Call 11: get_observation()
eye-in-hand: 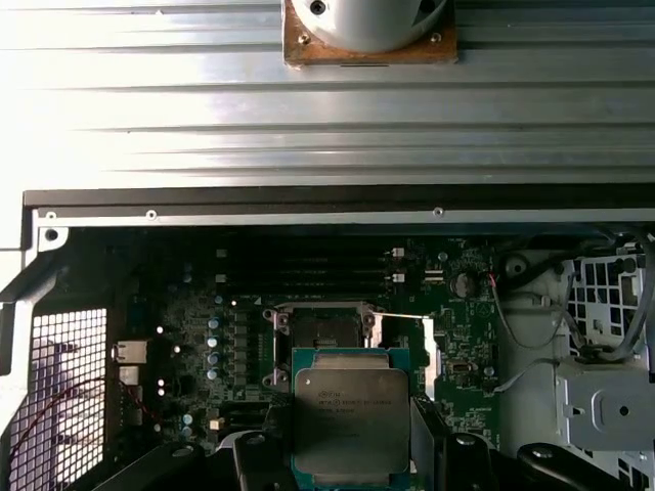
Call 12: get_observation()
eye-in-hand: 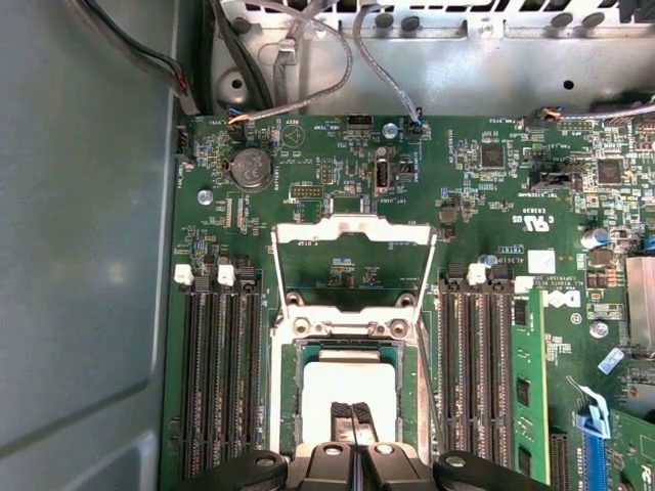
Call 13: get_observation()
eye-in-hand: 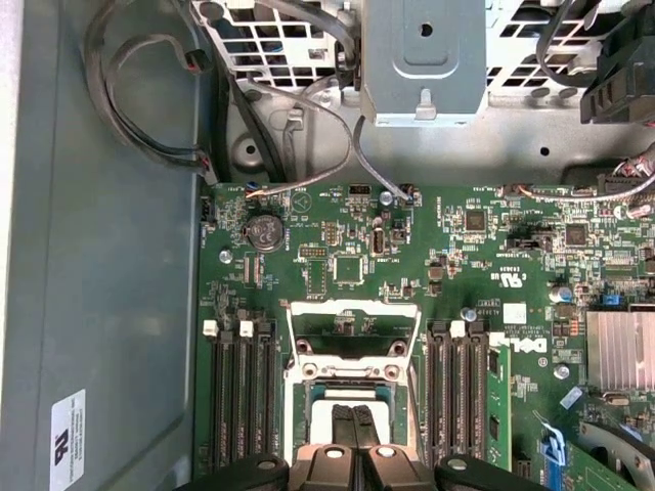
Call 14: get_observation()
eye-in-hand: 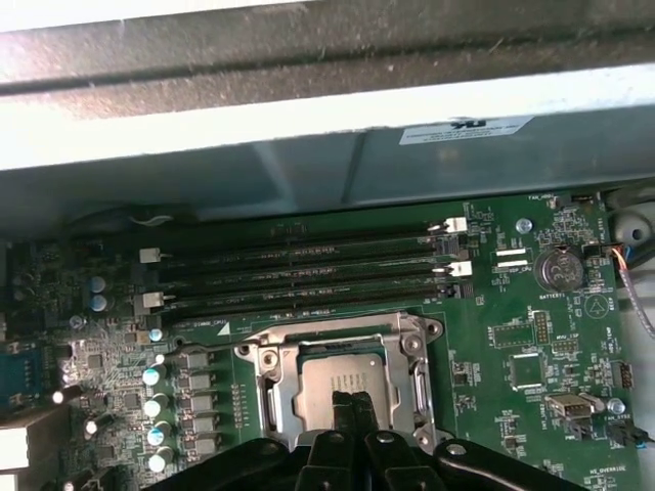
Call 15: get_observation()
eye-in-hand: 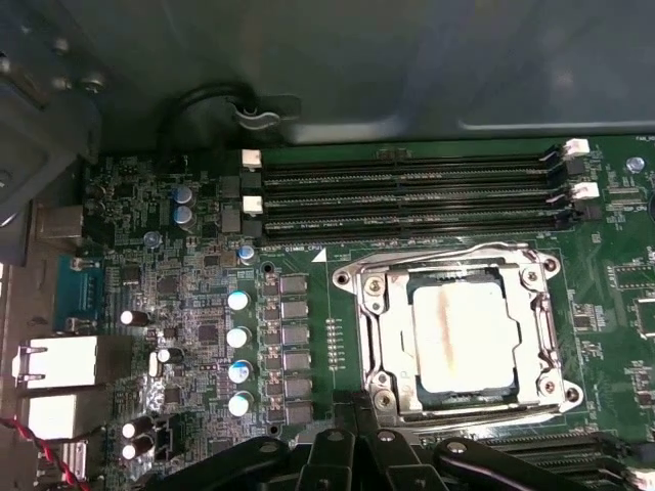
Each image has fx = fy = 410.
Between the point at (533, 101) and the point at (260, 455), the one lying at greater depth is the point at (533, 101).
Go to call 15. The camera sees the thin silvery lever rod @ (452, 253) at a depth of 177 millimetres.
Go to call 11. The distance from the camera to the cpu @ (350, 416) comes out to 149 millimetres.
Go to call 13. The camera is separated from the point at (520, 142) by 252 millimetres.
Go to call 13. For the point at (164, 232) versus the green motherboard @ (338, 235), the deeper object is the green motherboard @ (338, 235).
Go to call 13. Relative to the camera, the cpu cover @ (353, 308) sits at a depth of 233 millimetres.
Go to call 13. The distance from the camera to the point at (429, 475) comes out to 96 millimetres.
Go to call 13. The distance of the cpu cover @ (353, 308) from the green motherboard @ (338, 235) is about 43 millimetres.
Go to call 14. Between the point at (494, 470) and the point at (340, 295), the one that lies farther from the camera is the point at (340, 295).
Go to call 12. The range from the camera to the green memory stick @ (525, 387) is 174 millimetres.
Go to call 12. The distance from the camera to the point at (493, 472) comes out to 93 millimetres.
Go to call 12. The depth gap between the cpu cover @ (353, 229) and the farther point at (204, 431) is 47 millimetres.
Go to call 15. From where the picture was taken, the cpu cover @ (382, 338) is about 167 millimetres away.
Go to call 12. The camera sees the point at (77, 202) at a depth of 136 millimetres.
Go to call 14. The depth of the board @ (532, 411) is 200 millimetres.
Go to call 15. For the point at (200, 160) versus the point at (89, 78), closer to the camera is the point at (89, 78).
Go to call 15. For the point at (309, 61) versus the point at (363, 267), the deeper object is the point at (363, 267).
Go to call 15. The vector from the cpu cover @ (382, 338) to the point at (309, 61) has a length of 109 millimetres.
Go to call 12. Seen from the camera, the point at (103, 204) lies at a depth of 151 millimetres.
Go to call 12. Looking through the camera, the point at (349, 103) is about 226 millimetres away.
